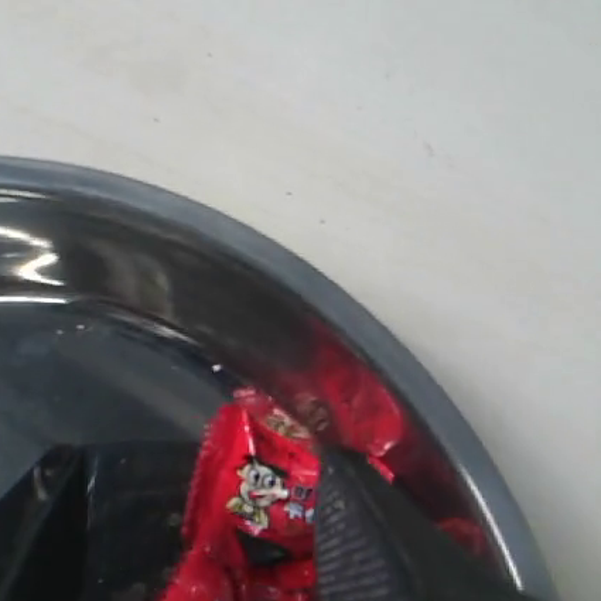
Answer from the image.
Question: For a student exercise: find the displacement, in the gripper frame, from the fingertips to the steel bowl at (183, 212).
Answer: 0.4 centimetres to the left, 4.2 centimetres up and 3.6 centimetres forward in the hand's frame.

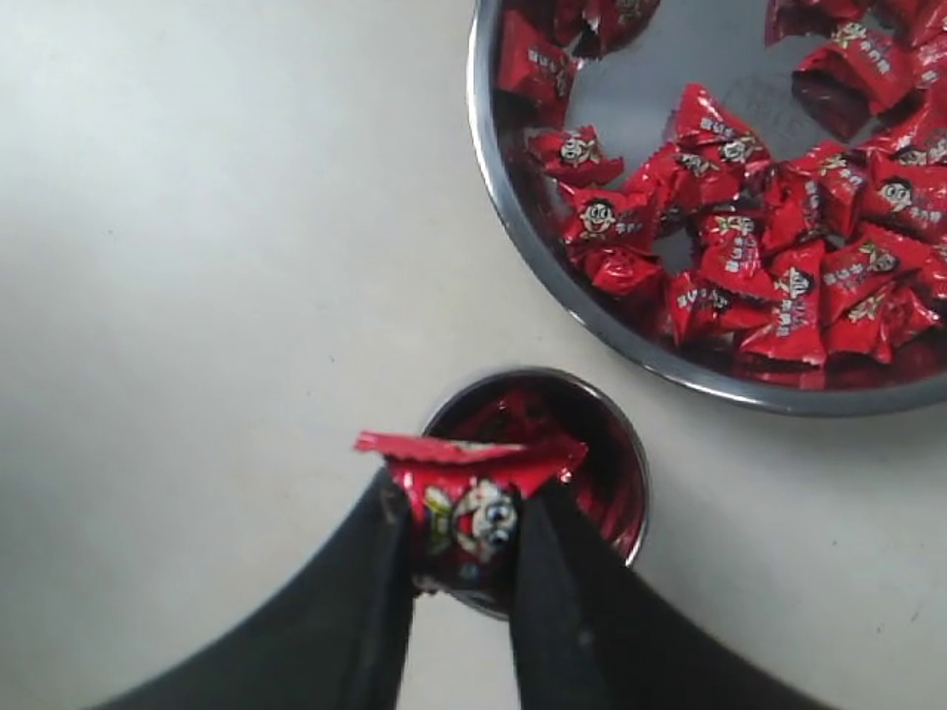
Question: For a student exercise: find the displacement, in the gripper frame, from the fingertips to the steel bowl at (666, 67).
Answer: 8.1 centimetres to the right, 6.6 centimetres up and 20.8 centimetres forward in the hand's frame.

